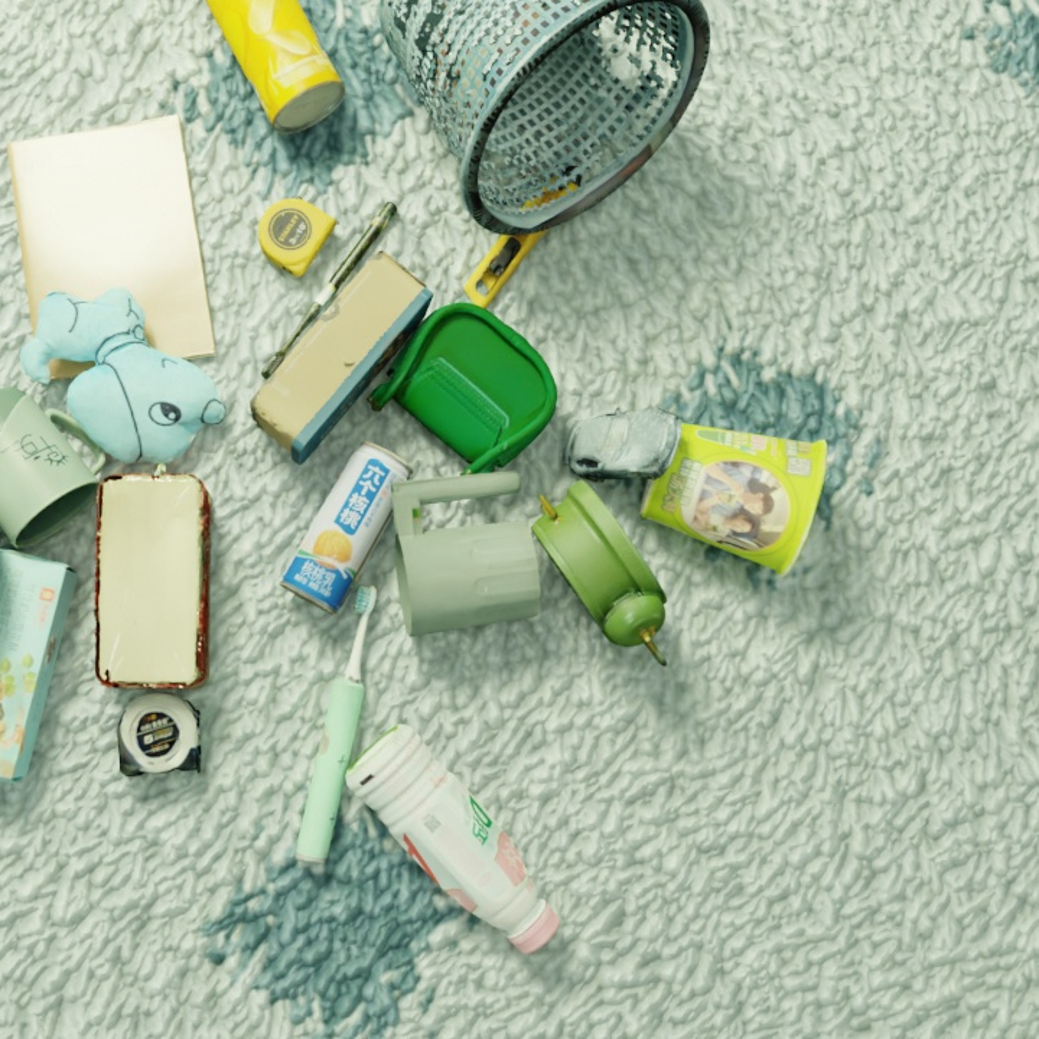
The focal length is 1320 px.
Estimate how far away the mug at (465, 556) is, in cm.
104.1
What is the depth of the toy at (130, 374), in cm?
107.1
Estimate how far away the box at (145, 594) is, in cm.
104.2
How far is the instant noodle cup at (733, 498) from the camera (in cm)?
105.1
